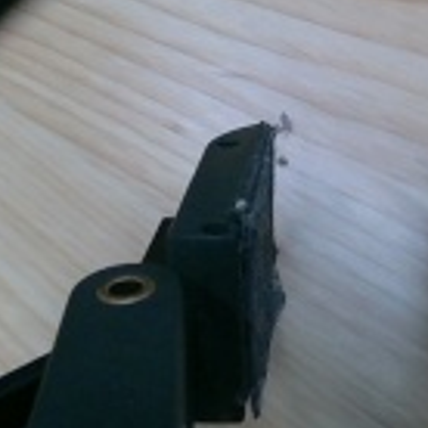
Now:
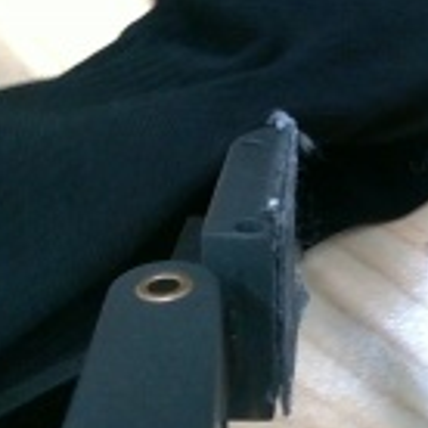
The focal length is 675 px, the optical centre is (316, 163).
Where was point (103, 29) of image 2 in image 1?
out of view
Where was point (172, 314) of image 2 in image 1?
on the gripper
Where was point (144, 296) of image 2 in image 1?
on the gripper
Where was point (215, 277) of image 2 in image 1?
on the gripper
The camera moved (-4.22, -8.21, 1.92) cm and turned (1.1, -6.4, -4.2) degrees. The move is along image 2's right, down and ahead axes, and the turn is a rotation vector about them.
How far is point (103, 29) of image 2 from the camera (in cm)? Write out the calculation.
Same point in image 1: out of view, so can't triangulate
Depth by eye ≈ 17.6 cm
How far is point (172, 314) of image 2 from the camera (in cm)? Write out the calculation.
Same point in image 1: it moves with the camera, so can't triangulate
Depth by eye ≈ 6.6 cm
